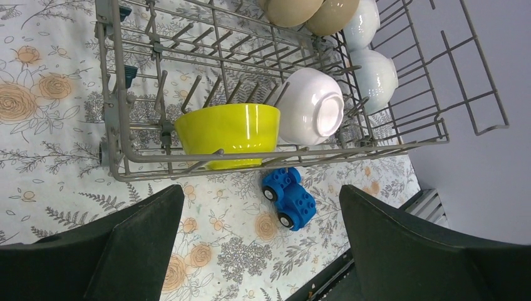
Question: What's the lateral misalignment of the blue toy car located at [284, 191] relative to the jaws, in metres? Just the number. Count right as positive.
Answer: 0.028

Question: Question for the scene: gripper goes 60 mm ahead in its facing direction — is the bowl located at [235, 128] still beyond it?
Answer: yes

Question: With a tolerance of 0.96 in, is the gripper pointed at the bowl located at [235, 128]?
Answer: no

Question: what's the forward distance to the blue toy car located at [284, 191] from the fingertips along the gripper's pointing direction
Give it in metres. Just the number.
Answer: 0.134

